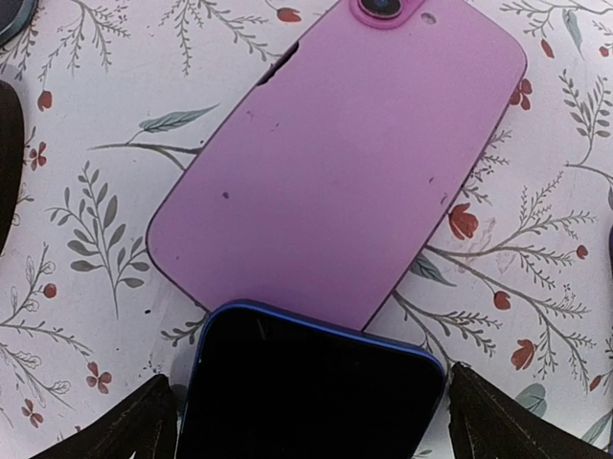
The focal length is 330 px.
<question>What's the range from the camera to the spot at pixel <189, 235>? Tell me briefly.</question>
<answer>The camera is 0.092 meters from the spot at pixel <189, 235>.</answer>
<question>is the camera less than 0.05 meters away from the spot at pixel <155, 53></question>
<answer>No.</answer>
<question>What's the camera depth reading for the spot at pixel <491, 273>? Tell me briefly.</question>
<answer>It's roughly 0.097 meters from the lens.</answer>
